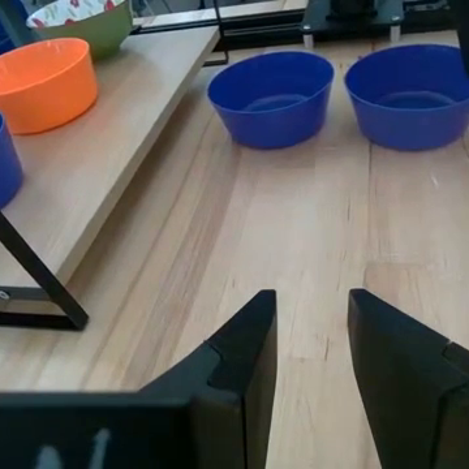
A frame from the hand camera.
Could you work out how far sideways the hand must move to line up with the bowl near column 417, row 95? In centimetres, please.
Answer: right 12.9 centimetres
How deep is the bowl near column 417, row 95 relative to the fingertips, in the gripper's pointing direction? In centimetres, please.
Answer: 34.9 centimetres
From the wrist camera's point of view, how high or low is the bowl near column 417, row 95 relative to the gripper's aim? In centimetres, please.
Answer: up 4.7 centimetres
